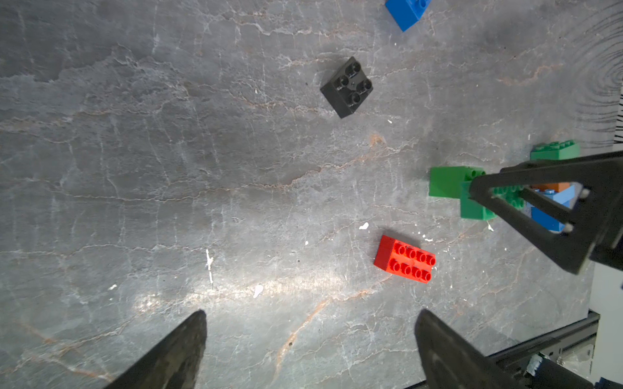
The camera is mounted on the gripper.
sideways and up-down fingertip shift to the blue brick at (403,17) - Right 9.1 cm and up 13.9 cm.
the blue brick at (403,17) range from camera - 21.0 cm.
